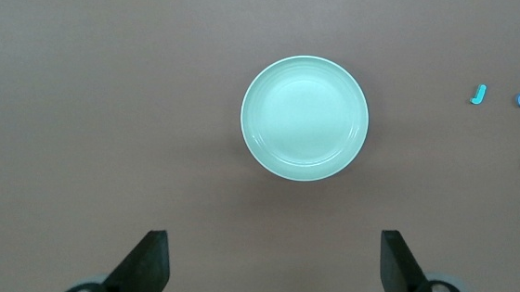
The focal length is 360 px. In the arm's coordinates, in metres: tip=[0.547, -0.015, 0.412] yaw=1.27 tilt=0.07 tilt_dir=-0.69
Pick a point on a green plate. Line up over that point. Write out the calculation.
Green plate: pixel (305, 107)
Going straight down, the gripper lands at: (299, 101)
Error right in the image ≈ 0.010 m
Error up in the image ≈ -0.011 m
Image right, in the arm's axes = (cos(yaw), sin(yaw)) = (cos(1.27), sin(1.27)) = (0.296, 0.955)
Image up, in the arm's axes = (-sin(yaw), cos(yaw)) = (-0.955, 0.296)
Move = error right × image right + error up × image up = 0.010 × (0.296, 0.955) + (-0.011) × (-0.955, 0.296) = (0.013, 0.006) m
Target = tip + move = (0.547, -0.015) + (0.013, 0.006) = (0.560, -0.009) m
Distance to move = √(0.013² + 0.006²) = 0.014 m
Already lined up (within 0.02 m)? 0.014 < 0.02, so yes
